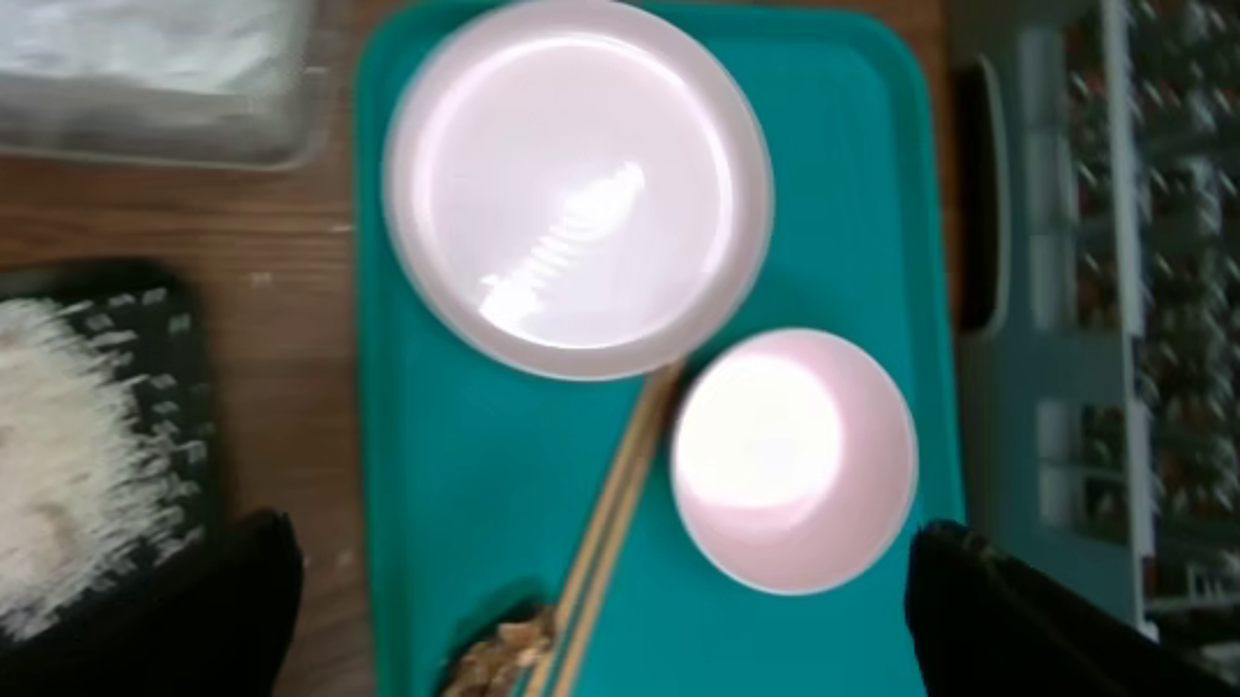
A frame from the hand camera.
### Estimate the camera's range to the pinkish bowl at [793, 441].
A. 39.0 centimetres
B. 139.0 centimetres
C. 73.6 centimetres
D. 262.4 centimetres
A

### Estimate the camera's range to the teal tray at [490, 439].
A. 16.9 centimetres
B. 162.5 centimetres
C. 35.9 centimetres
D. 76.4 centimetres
C

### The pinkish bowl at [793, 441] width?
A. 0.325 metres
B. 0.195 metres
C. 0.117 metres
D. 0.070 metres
C

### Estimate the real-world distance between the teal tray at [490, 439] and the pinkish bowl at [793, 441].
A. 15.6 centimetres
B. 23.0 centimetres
A

